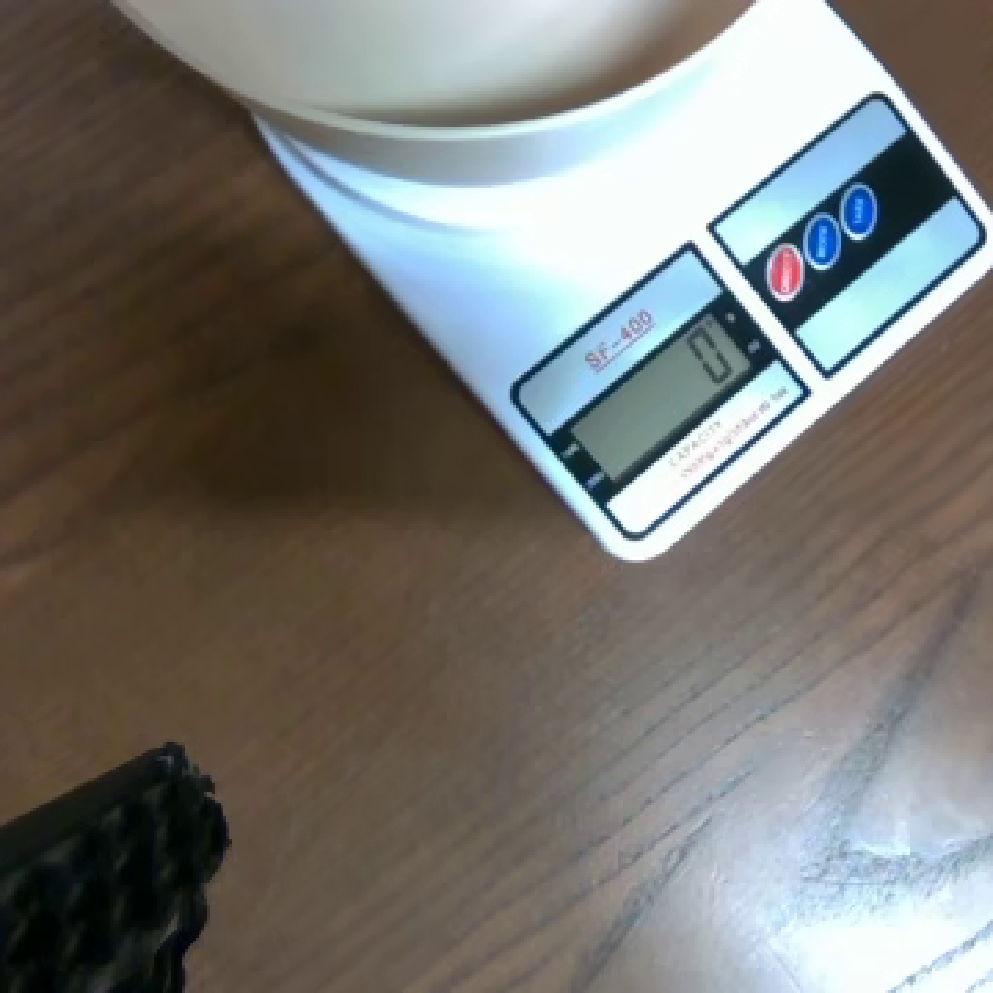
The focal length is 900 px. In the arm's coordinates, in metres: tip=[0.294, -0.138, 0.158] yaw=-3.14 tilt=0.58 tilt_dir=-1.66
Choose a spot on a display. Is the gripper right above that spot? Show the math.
Display: at (699, 362)
Where the gripper would land: (590, 684)
Offset right in the image ≈ 0.028 m
Offset up in the image ≈ 0.091 m
Image right, in the arm's axes = (cos(yaw), sin(yaw)) = (cos(-3.14), sin(-3.14)) = (-1.000, -0.002)
Image up, in the arm's axes = (-sin(yaw), cos(yaw)) = (0.002, -1.000)
Move = offset right × image right + offset up × image up = 0.028 × (-1.000, -0.002) + 0.091 × (0.002, -1.000) = (-0.028, -0.091) m
New position = tip + move = (0.294, -0.138) + (-0.028, -0.091) = (0.266, -0.229) m
Length of the move = √((-0.028)² + (-0.091)²) = 0.095 m
Lined up (within 0.02 m)? 0.095 ≥ 0.02, so no
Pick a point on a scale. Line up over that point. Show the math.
Scale: at (663, 299)
Where the gripper would land: (590, 684)
Offset right in the image ≈ 0.018 m
Offset up in the image ≈ 0.108 m
Image right, in the arm's axes = (cos(yaw), sin(yaw)) = (cos(-3.14), sin(-3.14)) = (-1.000, -0.002)
Image up, in the arm's axes = (-sin(yaw), cos(yaw)) = (0.002, -1.000)
Move = offset right × image right + offset up × image up = 0.018 × (-1.000, -0.002) + 0.108 × (0.002, -1.000) = (-0.018, -0.108) m
New position = tip + move = (0.294, -0.138) + (-0.018, -0.108) = (0.276, -0.246) m
Length of the move = √((-0.018)² + (-0.108)²) = 0.109 m
Lined up before the move (within 0.02 m)? 0.109 ≥ 0.02, so no
